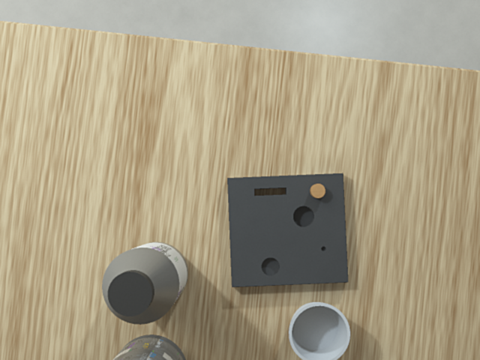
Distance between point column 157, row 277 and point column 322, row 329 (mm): 186
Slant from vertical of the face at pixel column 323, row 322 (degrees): 90
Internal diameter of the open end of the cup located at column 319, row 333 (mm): 46
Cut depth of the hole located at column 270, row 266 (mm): 6
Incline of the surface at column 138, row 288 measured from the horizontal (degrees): 0
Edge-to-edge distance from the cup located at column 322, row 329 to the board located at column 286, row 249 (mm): 16
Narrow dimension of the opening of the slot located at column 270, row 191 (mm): 6
